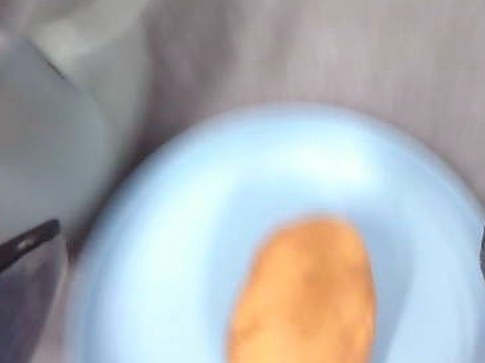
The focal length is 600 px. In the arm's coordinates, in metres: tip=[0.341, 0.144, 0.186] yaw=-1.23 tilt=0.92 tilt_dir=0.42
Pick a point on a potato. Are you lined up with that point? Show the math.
Potato: at (301, 321)
Where the gripper would land if lowered vertically: (301, 340)
Offset right in the image ≈ 0.000 m
Offset up in the image ≈ 0.007 m
Image right, in the arm's axes = (cos(yaw), sin(yaw)) = (cos(-1.23), sin(-1.23)) = (0.334, -0.942)
Image up, in the arm's axes = (-sin(yaw), cos(yaw)) = (0.942, 0.334)
Move = offset right * image right + offset up * image up = 0.000 * (0.334, -0.942) + 0.007 * (0.942, 0.334) = (0.007, 0.002) m
New position = tip + move = (0.341, 0.144) + (0.007, 0.002) = (0.348, 0.146) m
Distance to move = sqrt(0.007^2 + 0.002^2) = 0.007 m
Lined up (within 0.02 m)? 0.007 < 0.02, so yes
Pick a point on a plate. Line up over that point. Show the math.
Plate: at (172, 243)
Where the gripper would land if lowered vertically: (301, 340)
Offset right in the image ≈ -0.067 m
Offset up in the image ≈ 0.059 m
Image right, in the arm's axes = (cos(yaw), sin(yaw)) = (cos(-1.23), sin(-1.23)) = (0.334, -0.942)
Image up, in the arm's axes = (-sin(yaw), cos(yaw)) = (0.942, 0.334)
Move = offset right * image right + offset up * image up = -0.067 * (0.334, -0.942) + 0.059 * (0.942, 0.334) = (0.033, 0.083) m
New position = tip + move = (0.341, 0.144) + (0.033, 0.083) = (0.374, 0.227) m
Distance to move = sqrt(0.033^2 + 0.083^2) = 0.089 m
Lined up before moving (within 0.02 m)? 0.089 >= 0.02, so no
